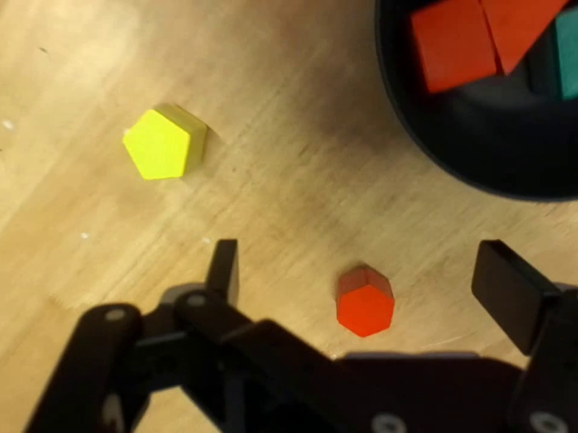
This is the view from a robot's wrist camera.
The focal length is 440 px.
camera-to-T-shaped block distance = no T-shaped block in this image
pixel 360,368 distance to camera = 3.5 inches
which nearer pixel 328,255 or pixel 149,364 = pixel 149,364
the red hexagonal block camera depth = 11.2 inches
